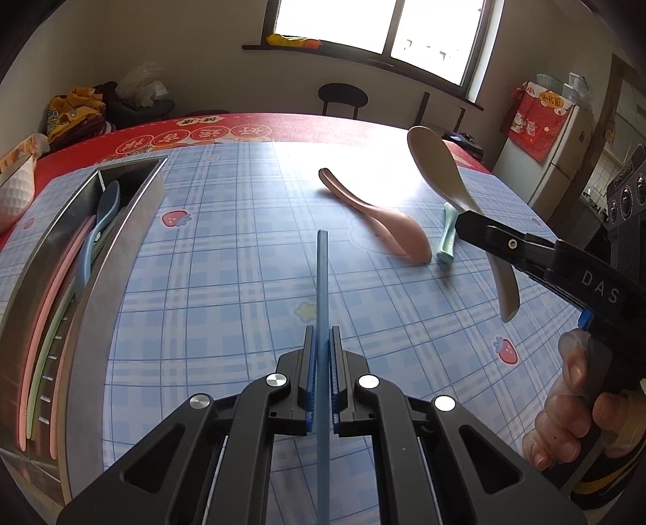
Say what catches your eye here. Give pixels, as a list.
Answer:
- blown-out window (387, 24)

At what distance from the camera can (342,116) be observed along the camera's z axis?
3.634ft

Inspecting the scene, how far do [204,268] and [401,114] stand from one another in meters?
1.481

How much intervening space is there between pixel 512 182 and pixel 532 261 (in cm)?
186.9

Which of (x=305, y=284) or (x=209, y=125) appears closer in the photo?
(x=305, y=284)

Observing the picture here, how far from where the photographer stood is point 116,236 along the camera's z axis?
114 mm

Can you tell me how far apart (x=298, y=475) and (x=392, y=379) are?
0.076 m

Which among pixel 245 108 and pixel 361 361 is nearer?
pixel 361 361

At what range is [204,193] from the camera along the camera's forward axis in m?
0.221

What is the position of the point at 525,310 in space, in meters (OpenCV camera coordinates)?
(0.210, 0.043, 0.188)

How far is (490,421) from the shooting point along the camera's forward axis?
112 mm

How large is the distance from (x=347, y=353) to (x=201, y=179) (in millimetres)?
240

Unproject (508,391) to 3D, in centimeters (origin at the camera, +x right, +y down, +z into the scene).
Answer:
(13.8, 9.1, 12.8)

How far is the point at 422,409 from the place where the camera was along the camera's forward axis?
71 millimetres

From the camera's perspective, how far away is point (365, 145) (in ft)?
1.305

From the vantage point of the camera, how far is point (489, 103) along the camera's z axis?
1.165 m

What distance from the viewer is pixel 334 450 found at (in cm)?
9.9

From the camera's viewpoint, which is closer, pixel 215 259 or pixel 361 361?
pixel 361 361
